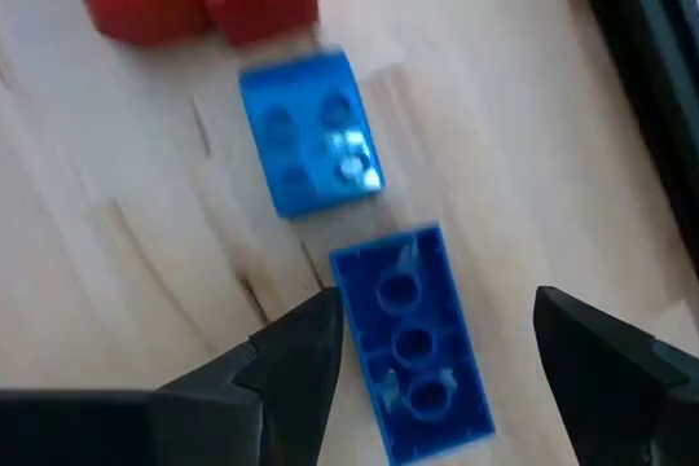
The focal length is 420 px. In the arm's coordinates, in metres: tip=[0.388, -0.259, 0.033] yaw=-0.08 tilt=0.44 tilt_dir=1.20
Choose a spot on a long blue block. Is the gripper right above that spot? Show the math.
Long blue block: at (410, 343)
Where the gripper would land: (432, 303)
Offset right in the image ≈ -0.005 m
Offset up in the image ≈ -0.011 m
Image right, in the arm's axes = (cos(yaw), sin(yaw)) = (cos(-0.08), sin(-0.08)) = (0.997, -0.080)
Image up, in the arm's axes = (-sin(yaw), cos(yaw)) = (0.080, 0.997)
Move = offset right × image right + offset up × image up = -0.005 × (0.997, -0.080) + (-0.011) × (0.080, 0.997) = (-0.006, -0.011) m
Target = tip + move = (0.388, -0.259) + (-0.006, -0.011) = (0.382, -0.270) m
Length of the move = √((-0.006)² + (-0.011)²) = 0.013 m
Lined up (within 0.02 m)? 0.013 < 0.02, so yes
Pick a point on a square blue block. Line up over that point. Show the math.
Square blue block: at (311, 130)
Where the gripper would land: (432, 303)
Offset right in the image ≈ -0.034 m
Offset up in the image ≈ 0.047 m
Image right, in the arm's axes = (cos(yaw), sin(yaw)) = (cos(-0.08), sin(-0.08)) = (0.997, -0.080)
Image up, in the arm's axes = (-sin(yaw), cos(yaw)) = (0.080, 0.997)
Move = offset right × image right + offset up × image up = -0.034 × (0.997, -0.080) + 0.047 × (0.080, 0.997) = (-0.030, 0.050) m
Target = tip + move = (0.388, -0.259) + (-0.030, 0.050) = (0.358, -0.209) m
Length of the move = √((-0.030)² + 0.050²) = 0.058 m
Already lined up (within 0.02 m)? 0.058 ≥ 0.02, so no
